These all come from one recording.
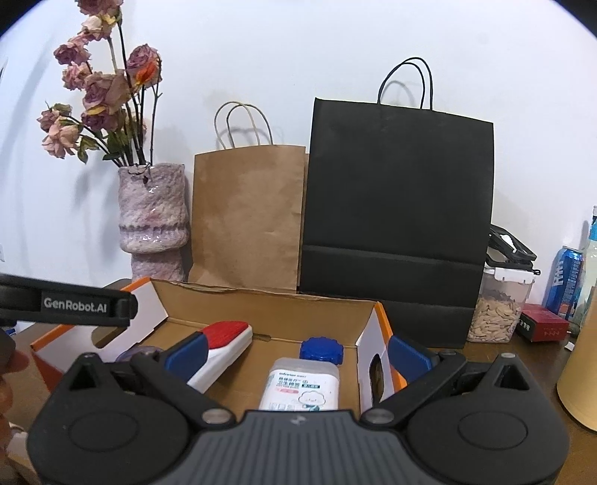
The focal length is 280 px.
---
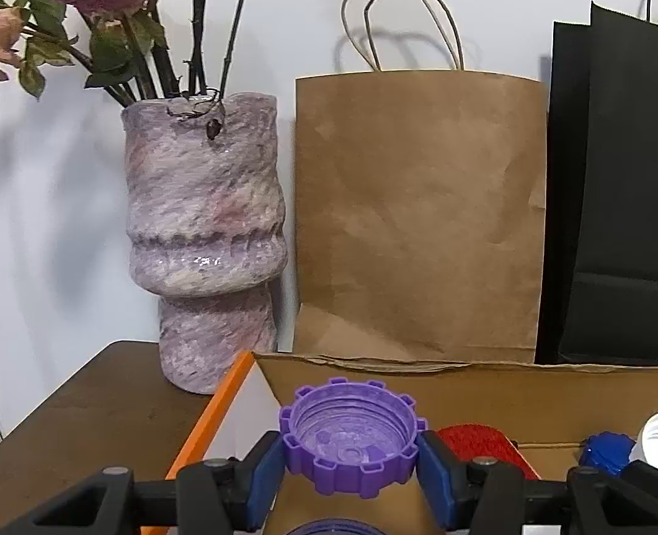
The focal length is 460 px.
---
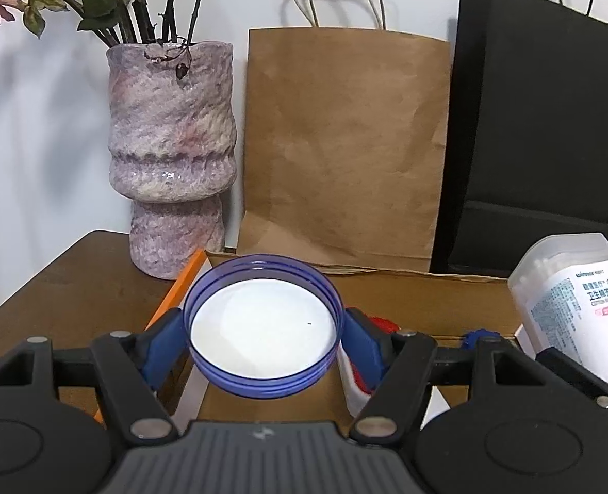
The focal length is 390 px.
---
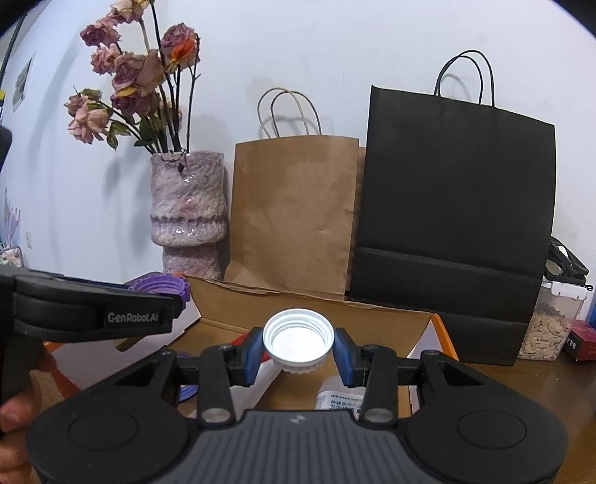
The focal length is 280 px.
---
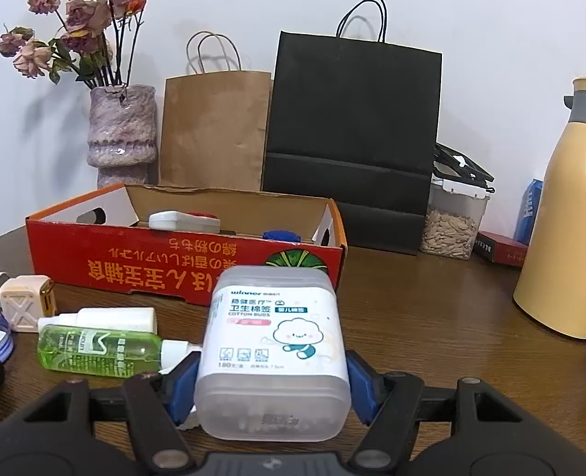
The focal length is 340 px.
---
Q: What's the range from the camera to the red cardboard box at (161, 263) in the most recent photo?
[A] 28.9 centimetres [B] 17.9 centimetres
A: A
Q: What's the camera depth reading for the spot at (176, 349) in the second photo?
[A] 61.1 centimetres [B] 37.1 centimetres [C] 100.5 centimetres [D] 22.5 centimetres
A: B
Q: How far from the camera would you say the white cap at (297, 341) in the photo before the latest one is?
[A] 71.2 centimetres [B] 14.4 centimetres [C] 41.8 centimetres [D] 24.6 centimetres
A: B
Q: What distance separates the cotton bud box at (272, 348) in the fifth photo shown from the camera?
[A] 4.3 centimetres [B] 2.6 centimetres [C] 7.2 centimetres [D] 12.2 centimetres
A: D
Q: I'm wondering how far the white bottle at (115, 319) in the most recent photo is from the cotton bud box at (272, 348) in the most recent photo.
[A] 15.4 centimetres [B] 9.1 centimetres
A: A
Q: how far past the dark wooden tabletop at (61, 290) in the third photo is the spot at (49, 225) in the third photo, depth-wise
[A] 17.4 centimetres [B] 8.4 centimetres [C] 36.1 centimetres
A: A
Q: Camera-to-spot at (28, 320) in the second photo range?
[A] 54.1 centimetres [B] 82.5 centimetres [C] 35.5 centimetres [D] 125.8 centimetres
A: A
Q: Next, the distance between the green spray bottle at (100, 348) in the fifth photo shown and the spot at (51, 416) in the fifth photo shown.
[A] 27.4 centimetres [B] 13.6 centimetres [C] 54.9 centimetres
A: B
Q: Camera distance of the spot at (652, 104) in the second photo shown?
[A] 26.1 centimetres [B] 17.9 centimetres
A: A
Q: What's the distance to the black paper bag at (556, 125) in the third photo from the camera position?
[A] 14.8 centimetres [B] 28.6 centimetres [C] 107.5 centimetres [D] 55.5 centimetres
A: B
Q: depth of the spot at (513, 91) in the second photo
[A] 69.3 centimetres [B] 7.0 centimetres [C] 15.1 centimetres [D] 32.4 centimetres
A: D
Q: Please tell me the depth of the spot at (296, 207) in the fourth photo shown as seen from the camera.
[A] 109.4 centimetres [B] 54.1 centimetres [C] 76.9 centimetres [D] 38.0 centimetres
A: D
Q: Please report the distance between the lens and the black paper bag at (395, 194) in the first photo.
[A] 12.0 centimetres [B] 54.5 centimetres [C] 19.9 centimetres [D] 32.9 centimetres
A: D
